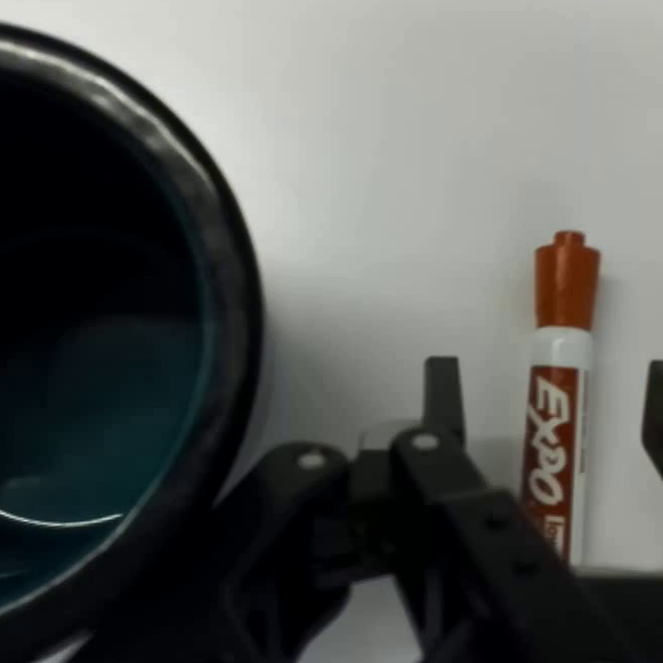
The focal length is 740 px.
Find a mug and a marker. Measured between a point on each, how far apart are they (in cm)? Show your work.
Mug: pixel (224, 289), depth ≈ 11.8 cm
Marker: pixel (566, 289), depth ≈ 21.2 cm
Offset across the image ≈ 7.3 cm
Depth offset = 21.2 − 11.8 = 9.4 cm
Total distance = √(offset across the image² + depth offset²) = √(7.3² + 9.4²) = 11.9 cm
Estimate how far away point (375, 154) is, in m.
0.224
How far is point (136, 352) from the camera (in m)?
0.192
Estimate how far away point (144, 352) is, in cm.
19.2
